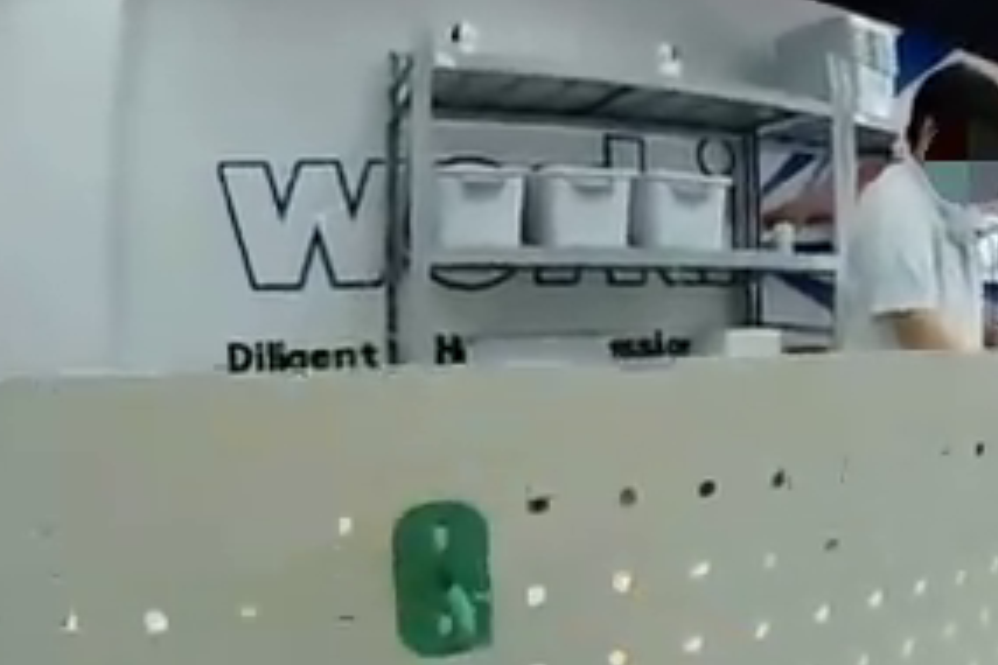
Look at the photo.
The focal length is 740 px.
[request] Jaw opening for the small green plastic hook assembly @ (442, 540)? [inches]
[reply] 1.0 in
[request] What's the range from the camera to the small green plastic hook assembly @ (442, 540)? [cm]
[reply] 18.8 cm
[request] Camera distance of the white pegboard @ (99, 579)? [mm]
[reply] 163 mm
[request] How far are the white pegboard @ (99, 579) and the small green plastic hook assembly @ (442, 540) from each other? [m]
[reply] 0.092 m
